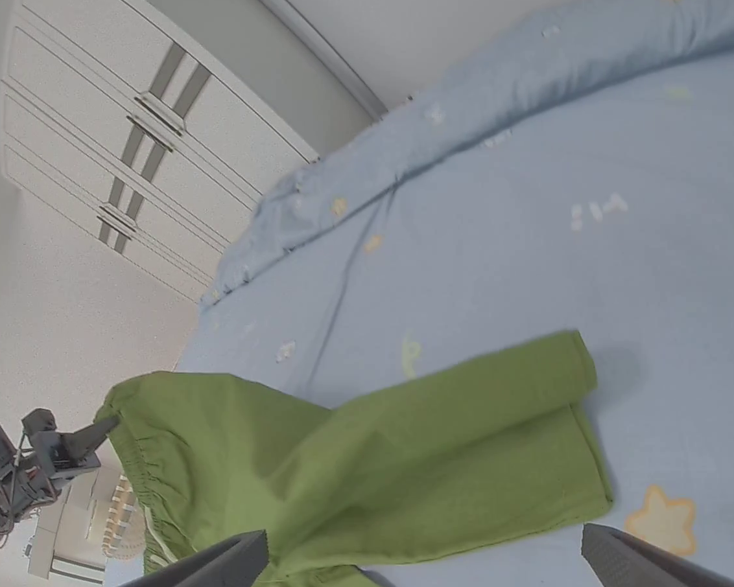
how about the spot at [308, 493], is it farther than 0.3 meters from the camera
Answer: no
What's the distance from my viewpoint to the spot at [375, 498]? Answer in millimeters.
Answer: approx. 187 millimeters
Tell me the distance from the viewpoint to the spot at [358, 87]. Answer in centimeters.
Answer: approx. 142.5 centimeters
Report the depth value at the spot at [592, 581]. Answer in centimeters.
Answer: approx. 9.5 centimeters
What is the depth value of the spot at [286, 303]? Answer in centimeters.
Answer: approx. 58.4 centimeters
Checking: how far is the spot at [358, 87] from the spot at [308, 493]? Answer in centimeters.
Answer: approx. 161.7 centimeters
